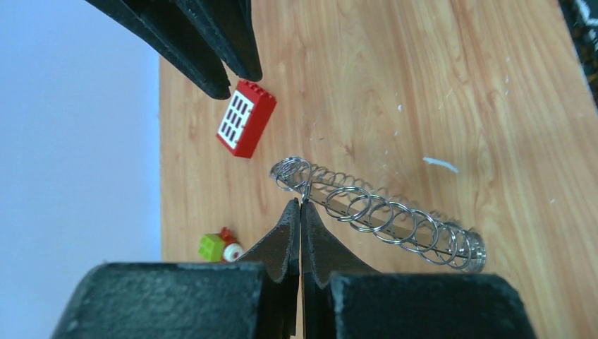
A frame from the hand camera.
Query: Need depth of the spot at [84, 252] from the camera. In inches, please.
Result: 22.3 in from the camera.
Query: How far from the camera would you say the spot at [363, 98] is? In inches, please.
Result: Estimated at 13.4 in.
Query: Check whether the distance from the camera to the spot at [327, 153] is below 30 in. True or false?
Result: True
